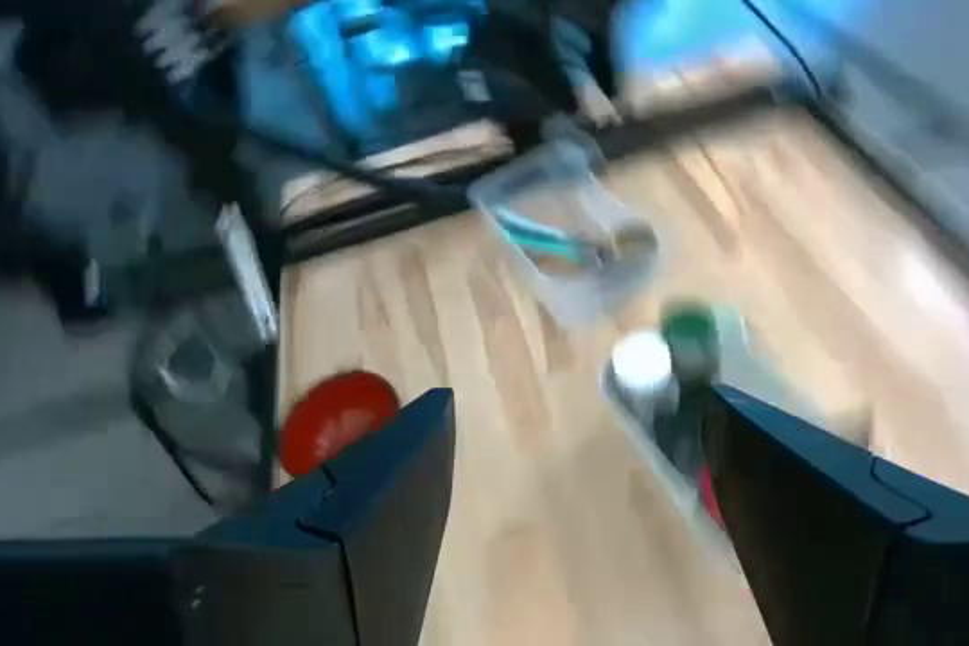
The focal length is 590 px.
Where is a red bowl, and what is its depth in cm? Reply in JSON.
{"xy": [345, 410], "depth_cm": 54.2}
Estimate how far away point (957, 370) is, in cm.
54.2
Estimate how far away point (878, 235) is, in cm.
65.8
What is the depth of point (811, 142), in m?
0.78
